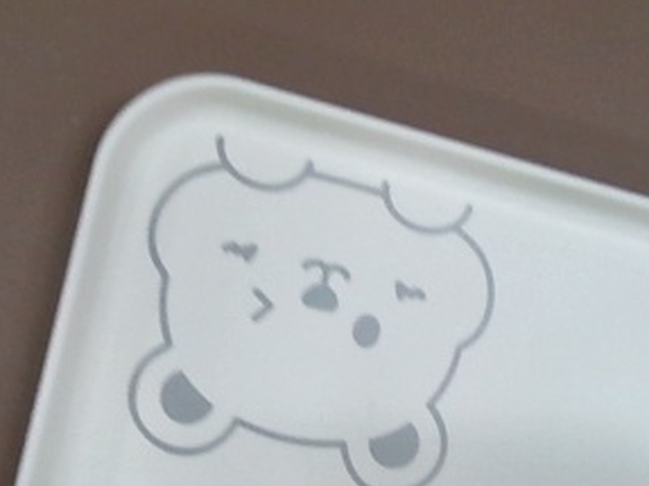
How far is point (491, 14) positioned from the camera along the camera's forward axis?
0.28 m

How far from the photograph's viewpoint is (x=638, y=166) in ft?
0.94

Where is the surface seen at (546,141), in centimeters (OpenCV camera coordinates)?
(6.8, -3.1, 28.0)

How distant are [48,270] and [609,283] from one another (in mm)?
167

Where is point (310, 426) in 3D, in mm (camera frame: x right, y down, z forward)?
(-4, 52, 246)

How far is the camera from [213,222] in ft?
0.81

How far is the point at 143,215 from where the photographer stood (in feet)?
0.80

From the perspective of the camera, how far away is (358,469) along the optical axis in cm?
24.8

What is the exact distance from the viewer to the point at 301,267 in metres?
0.25

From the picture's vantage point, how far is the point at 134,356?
0.24 m

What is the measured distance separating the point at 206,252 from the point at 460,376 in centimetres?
8.3

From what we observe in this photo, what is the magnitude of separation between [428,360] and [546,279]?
0.148 feet

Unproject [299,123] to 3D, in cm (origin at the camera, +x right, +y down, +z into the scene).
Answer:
(-0.7, -3.4, 25.6)

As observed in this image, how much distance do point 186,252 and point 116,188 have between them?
2.6 cm

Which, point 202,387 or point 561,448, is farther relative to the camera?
point 561,448

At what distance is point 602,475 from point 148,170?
0.16 meters

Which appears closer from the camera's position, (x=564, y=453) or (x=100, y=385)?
(x=100, y=385)

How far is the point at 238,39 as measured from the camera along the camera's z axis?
0.26 metres

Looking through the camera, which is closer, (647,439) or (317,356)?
(317,356)

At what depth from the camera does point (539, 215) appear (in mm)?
271

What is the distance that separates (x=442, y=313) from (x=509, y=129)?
62 millimetres
